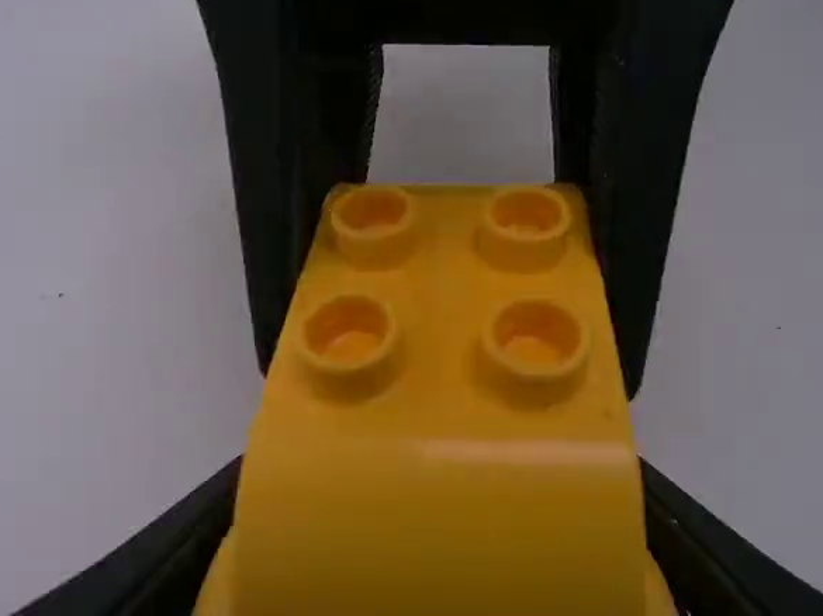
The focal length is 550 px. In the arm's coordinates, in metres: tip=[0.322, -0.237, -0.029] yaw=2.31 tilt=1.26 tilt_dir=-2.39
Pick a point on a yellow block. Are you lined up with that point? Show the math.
Yellow block: pixel (441, 411)
Going straight down, the gripper lands at: (435, 483)
Offset right in the picture ≈ 0.001 m
Offset up in the picture ≈ -0.016 m (measured in the arm's xy plane; from this camera angle, the point appears above the landing spot)
Picture right, in the arm's axes = (cos(yaw), sin(yaw)) = (cos(2.31), sin(2.31)) = (-0.674, 0.739)
Picture up, in the arm's axes = (-sin(yaw), cos(yaw)) = (-0.739, -0.674)
Move = offset right * picture right + offset up * picture up = 0.001 * (-0.674, 0.739) + (-0.016) * (-0.739, -0.674) = (0.011, 0.012) m
New position = tip + move = (0.322, -0.237) + (0.011, 0.012) = (0.333, -0.225) m
Length of the move = sqrt(0.011^2 + 0.012^2) = 0.016 m
Lined up (within 0.02 m)? 0.016 < 0.02, so yes
